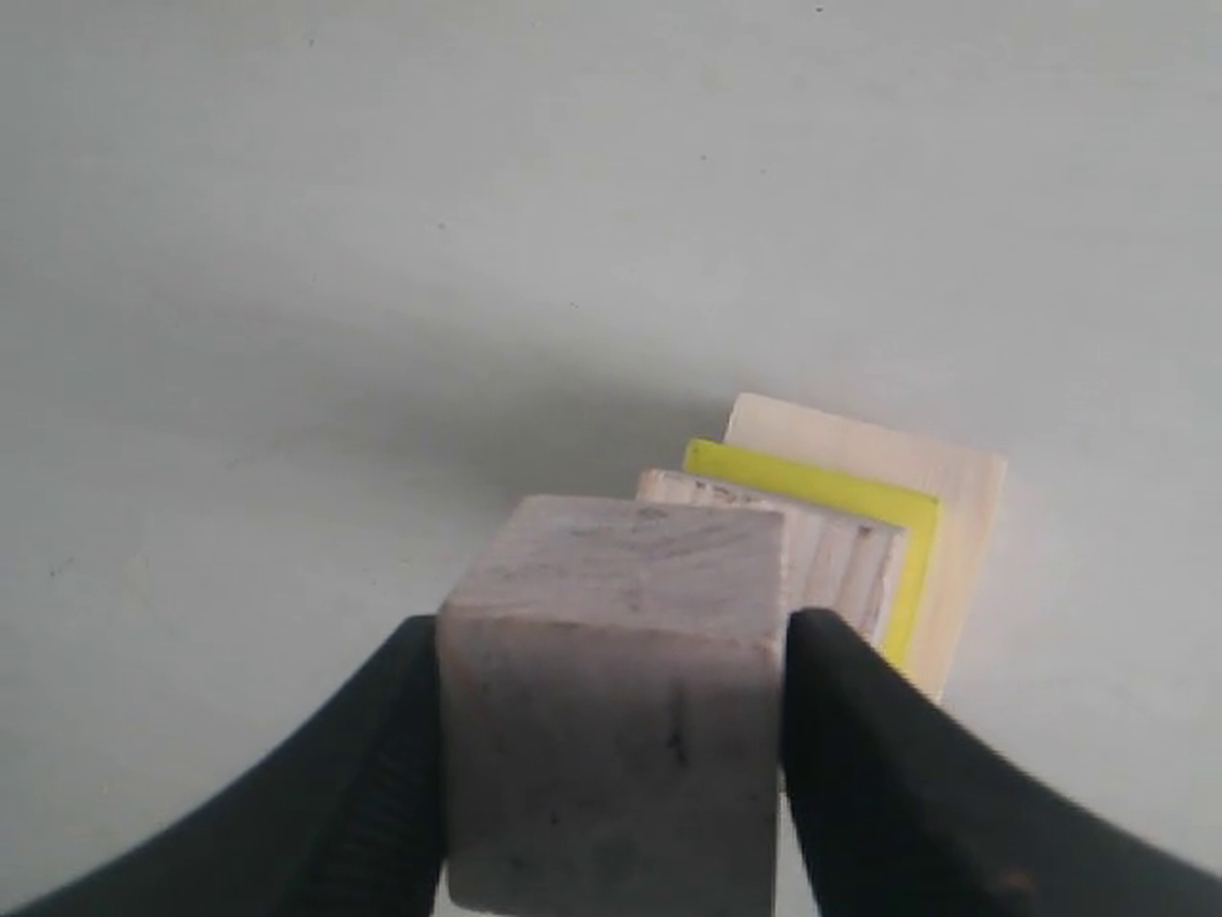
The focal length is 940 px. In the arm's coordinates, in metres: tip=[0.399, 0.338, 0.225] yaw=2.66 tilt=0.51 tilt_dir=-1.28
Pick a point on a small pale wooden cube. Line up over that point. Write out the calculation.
Small pale wooden cube: pixel (613, 635)
Going straight down, the gripper lands at: (620, 686)
Error right in the picture ≈ 0.007 m
Error up in the picture ≈ 0.011 m
Picture right, in the arm's axes = (cos(yaw), sin(yaw)) = (cos(2.66), sin(2.66)) = (-0.886, 0.463)
Picture up, in the arm's axes = (-sin(yaw), cos(yaw)) = (-0.463, -0.886)
Move = error right × picture right + error up × picture up = 0.007 × (-0.886, 0.463) + 0.011 × (-0.463, -0.886) = (-0.011, -0.007) m
New position = tip + move = (0.399, 0.338) + (-0.011, -0.007) = (0.388, 0.331) m
Distance to move = √((-0.011)² + (-0.007)²) = 0.013 m
Lined up to begin with (within 0.02 m)? 0.013 < 0.02, so yes
